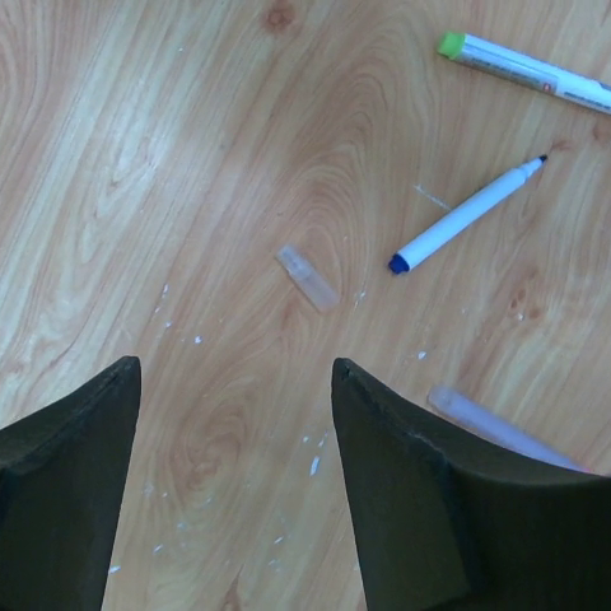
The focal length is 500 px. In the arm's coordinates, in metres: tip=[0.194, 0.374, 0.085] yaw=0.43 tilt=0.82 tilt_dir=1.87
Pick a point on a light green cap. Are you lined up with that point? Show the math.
Light green cap: pixel (451, 45)
Going straight down, the gripper lands at: (202, 338)
Gap right in the image ≈ 0.106 m
Gap up in the image ≈ 0.126 m
Image right, in the arm's axes = (cos(yaw), sin(yaw)) = (cos(0.43), sin(0.43)) = (0.909, 0.417)
Image up, in the arm's axes = (-sin(yaw), cos(yaw)) = (-0.417, 0.909)
Move = gap right · image right + gap up · image up = 0.106 · (0.909, 0.417) + 0.126 · (-0.417, 0.909) = (0.044, 0.159) m
New position = tip + move = (0.194, 0.374) + (0.044, 0.159) = (0.238, 0.533) m
Distance to move = √(0.044² + 0.159²) = 0.165 m
Lined up (within 0.02 m)? 0.165 ≥ 0.02, so no
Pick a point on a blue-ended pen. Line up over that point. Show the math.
Blue-ended pen: pixel (507, 183)
Going straight down, the gripper lands at: (202, 338)
Gap right in the image ≈ 0.135 m
Gap up in the image ≈ 0.068 m
Image right, in the arm's axes = (cos(yaw), sin(yaw)) = (cos(0.43), sin(0.43)) = (0.909, 0.417)
Image up, in the arm's axes = (-sin(yaw), cos(yaw)) = (-0.417, 0.909)
Move = gap right · image right + gap up · image up = 0.135 · (0.909, 0.417) + 0.068 · (-0.417, 0.909) = (0.094, 0.118) m
New position = tip + move = (0.194, 0.374) + (0.094, 0.118) = (0.288, 0.492) m
Distance to move = √(0.094² + 0.118²) = 0.151 m
Lined up before the move (within 0.02 m)? 0.151 ≥ 0.02, so no
